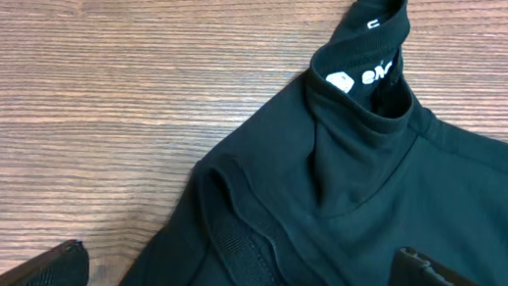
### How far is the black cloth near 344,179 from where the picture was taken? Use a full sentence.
From the viewpoint of this photo, the black cloth near 344,179 is 20.2 cm away.

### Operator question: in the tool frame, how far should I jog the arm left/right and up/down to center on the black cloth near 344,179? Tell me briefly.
Go 6.5 cm to the right and 3.6 cm down.

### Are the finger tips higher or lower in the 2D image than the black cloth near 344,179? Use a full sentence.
In the 2D image, the finger tips appear lower than the black cloth near 344,179.

